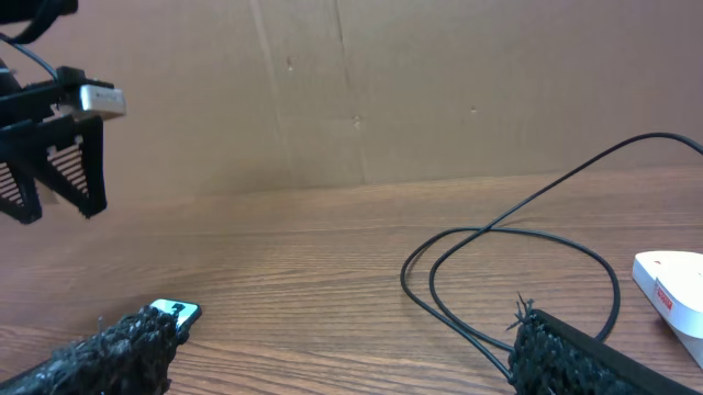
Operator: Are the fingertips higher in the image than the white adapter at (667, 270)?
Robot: No.
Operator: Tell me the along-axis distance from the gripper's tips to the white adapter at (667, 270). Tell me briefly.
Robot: 17.2 cm forward.
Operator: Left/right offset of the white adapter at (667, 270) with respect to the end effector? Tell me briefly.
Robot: Should be 26.4 cm to the right.
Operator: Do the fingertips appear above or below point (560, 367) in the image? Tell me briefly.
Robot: The fingertips appear above point (560, 367) in the image.
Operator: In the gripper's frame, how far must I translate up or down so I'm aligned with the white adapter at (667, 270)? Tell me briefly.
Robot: Go 10.7 cm down.
